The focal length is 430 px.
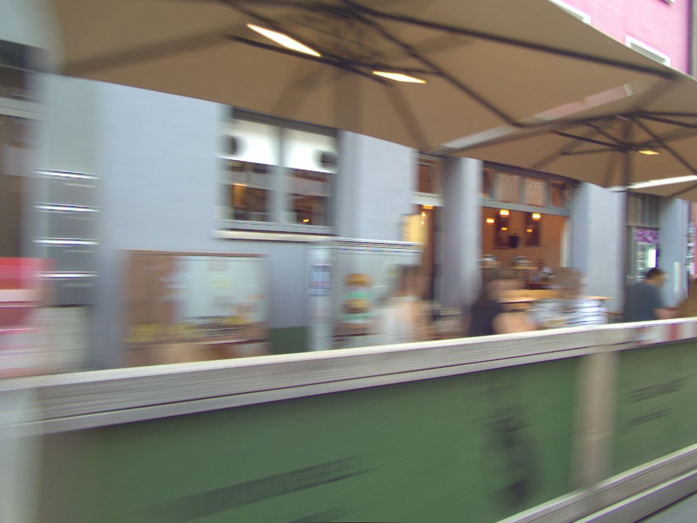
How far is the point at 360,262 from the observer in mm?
5596

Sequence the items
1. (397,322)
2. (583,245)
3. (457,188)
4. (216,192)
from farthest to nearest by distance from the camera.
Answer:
(583,245)
(457,188)
(216,192)
(397,322)

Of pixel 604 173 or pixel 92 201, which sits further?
pixel 604 173

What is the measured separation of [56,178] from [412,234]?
431 centimetres

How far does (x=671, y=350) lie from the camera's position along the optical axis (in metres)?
2.79

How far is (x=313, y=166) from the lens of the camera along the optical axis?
6109 millimetres

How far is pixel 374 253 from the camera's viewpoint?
5735mm

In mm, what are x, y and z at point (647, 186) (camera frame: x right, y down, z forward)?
(5006, -1199, 7081)

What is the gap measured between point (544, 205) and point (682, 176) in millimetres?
3020

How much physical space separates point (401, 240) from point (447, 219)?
1459 mm

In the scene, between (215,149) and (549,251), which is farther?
(549,251)

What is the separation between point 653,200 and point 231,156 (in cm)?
1108

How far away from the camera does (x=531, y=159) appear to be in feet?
18.2

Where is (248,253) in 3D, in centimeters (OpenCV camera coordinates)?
(-118, -9, 506)

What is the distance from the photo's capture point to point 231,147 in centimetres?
557

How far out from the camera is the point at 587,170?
19.9 feet

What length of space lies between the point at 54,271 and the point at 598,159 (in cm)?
664

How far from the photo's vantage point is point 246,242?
5385 millimetres

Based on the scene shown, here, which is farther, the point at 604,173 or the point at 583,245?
the point at 583,245

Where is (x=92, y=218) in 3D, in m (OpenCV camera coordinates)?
(-2.67, -0.43, 4.53)

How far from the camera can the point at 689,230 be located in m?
11.0

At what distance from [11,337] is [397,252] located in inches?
174

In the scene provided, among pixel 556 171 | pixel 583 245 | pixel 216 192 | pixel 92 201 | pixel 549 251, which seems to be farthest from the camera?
pixel 549 251
